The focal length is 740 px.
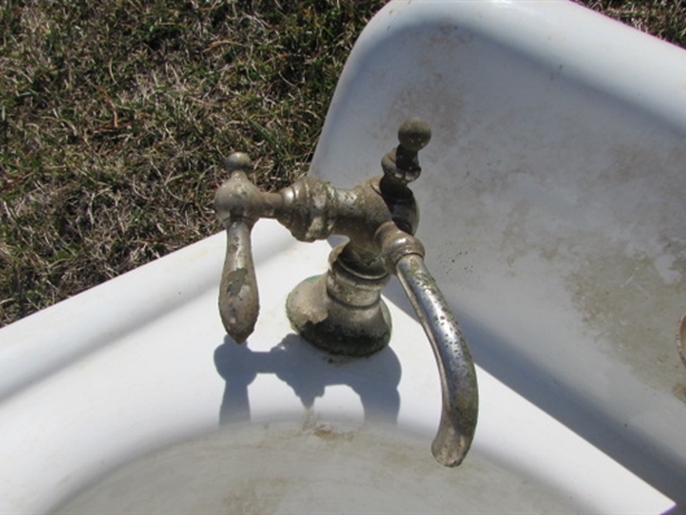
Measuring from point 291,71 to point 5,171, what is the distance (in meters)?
0.47

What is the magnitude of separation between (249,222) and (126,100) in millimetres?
815

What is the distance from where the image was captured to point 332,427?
20.9 inches

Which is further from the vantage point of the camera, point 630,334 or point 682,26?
point 682,26

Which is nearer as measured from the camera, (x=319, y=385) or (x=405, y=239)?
(x=405, y=239)

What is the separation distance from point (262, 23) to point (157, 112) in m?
0.23

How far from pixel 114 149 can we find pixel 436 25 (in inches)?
28.5

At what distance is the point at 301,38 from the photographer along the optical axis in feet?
3.93

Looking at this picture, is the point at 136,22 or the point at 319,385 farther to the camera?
the point at 136,22

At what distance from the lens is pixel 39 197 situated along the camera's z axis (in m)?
1.08

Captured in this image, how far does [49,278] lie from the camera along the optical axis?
104 cm

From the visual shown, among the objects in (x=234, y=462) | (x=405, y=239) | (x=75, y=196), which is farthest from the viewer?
(x=75, y=196)

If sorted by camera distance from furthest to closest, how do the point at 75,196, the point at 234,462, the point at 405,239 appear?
the point at 75,196
the point at 234,462
the point at 405,239

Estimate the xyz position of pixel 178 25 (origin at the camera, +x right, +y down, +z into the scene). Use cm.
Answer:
(-27, -38, 122)

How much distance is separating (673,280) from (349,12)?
83cm

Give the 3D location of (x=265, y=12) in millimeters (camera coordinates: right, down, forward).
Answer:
(-130, -408, 1227)

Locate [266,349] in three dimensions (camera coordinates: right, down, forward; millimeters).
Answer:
(-56, 67, 538)

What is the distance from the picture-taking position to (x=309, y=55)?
3.92 ft

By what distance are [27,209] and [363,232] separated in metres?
0.77

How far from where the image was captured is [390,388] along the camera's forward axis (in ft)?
1.79

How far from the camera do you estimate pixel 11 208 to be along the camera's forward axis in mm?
1078

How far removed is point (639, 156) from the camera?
50cm

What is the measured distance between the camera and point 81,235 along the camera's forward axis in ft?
3.50
